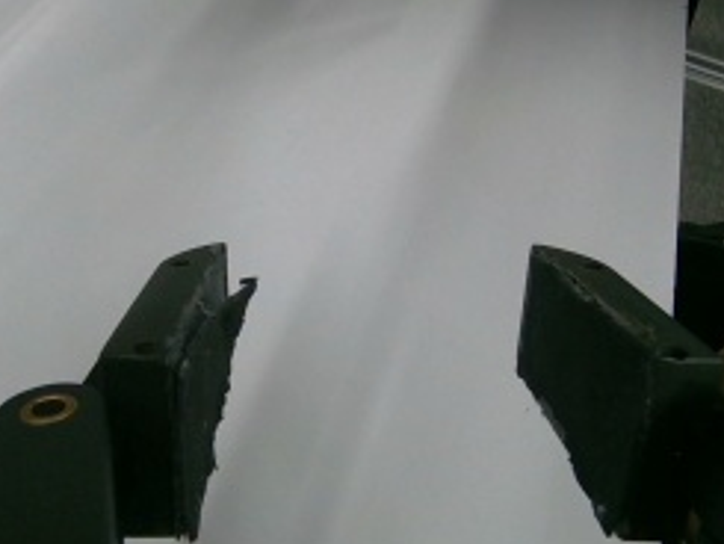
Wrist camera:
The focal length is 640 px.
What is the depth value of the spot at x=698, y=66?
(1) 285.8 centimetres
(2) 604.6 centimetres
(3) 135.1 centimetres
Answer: 3
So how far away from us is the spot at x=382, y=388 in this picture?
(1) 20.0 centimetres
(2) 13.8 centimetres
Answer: 1
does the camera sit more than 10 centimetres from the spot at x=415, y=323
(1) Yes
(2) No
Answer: 1
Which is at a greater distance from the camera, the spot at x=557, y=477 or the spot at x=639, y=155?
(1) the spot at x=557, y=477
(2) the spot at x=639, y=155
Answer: 2
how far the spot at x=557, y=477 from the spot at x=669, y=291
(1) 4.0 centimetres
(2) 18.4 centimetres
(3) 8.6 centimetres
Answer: 3
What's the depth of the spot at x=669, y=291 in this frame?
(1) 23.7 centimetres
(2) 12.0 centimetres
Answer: 1
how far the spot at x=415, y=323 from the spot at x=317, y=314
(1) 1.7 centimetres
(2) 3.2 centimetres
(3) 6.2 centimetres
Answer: 2
